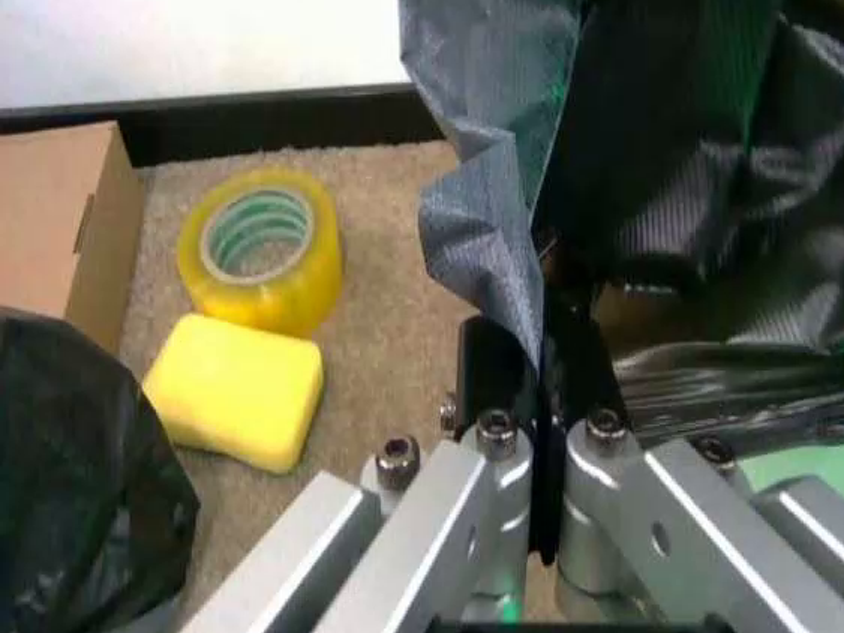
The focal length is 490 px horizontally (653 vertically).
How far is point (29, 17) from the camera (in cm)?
40.1
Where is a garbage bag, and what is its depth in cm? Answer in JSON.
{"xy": [98, 500], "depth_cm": 23.8}
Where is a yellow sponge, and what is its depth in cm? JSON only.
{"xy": [231, 389], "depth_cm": 32.9}
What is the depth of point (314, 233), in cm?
39.2
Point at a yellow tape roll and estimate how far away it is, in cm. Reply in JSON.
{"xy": [267, 204], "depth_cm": 41.9}
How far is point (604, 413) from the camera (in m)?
0.096
